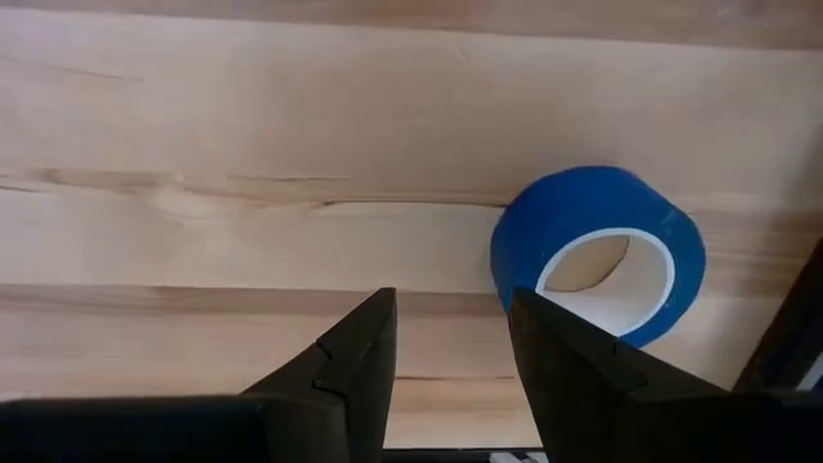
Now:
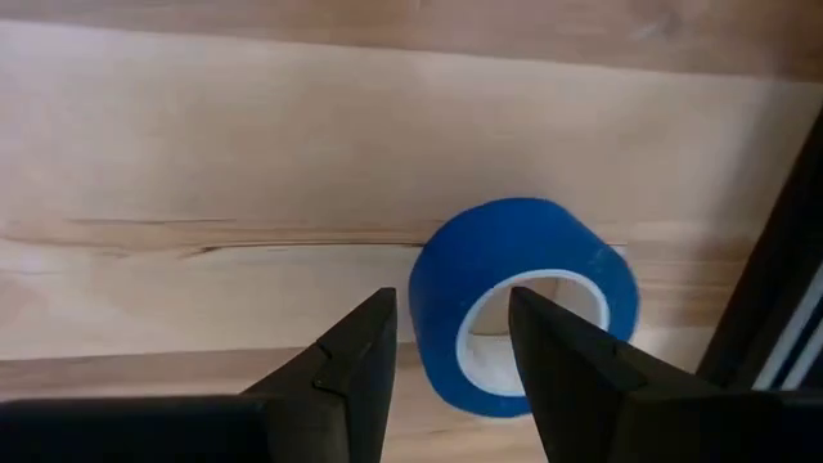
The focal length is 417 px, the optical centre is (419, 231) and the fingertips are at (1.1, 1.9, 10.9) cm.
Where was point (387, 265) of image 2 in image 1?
[475, 223]
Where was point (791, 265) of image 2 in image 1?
out of view
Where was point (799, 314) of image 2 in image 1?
out of view
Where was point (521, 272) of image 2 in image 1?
[595, 229]
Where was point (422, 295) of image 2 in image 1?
[503, 250]
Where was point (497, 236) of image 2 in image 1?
[572, 199]
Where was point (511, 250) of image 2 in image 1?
[585, 211]
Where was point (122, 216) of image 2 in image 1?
[264, 174]
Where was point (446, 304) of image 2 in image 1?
[526, 258]
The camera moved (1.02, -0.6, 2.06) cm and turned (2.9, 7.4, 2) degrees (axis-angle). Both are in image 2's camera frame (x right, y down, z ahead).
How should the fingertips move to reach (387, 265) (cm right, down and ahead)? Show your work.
Match in image 1: (475, 223)
Lens distortion: small
Corrected for the turn = (475, 223) rotated by (-2.9, -7.4, -2) degrees = (421, 243)
Parallax in x = 421 - 387 = 34 px
Pixels from centre = 421 - 419 = 2 px
Depth = (focal length * move right - pixels from centre * move ahead) / parallax = (417 * 1.02 - 2 * 2.06) / 34 = (425.34 - 4.12) / 34 = 421.22 / 34 = 12.4 cm
Right of the camera = (x - centre x) * depth / focal length = (387 - 419) * 12.4 / 417 = -1.0 cm
Down from the camera = (y - centre y) * depth / focal length = (265 - 231) * 12.4 / 417 = 1.0 cm
Offset = (right, down, depth) - fingertips = (-1.0, 1.0, 12.4) - (1.1, 1.9, 10.9) = (-2.1, -0.9, 1.5) cm
Is that point where the fingertips would close? no
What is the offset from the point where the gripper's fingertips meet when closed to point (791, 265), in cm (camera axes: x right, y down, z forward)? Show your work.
Match in image 1: out of view, so can't triangulate
Estimated depth ≈ 14.0 cm
Right of the camera ≈ 12.7 cm
Down from the camera ≈ 1.2 cm
Offset = (right, down, depth) - fingertips = (12.7, 1.2, 14.0) - (1.1, 1.9, 10.9) = (11.6, -0.7, 3.1) cm
Is that point where the fingertips would close? no
